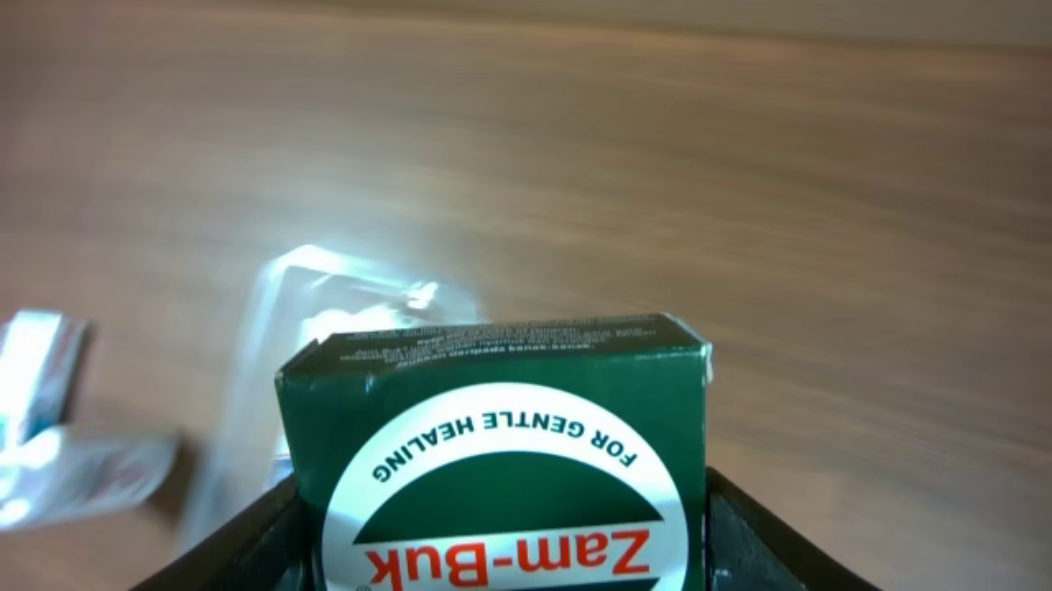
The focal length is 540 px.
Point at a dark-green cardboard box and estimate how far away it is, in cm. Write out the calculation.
Pixel: (498, 440)
Edges: (291, 452), (704, 452)
Apparent span = 704 − 291 = 413 px
Actual span ≈ 6.0 cm
Distance = focal length × actual span ÷ apparent span = 540 × 6.0 ÷ 413 = 7.8 cm
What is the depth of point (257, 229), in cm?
43.9
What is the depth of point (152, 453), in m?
0.392
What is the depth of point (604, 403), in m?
0.076
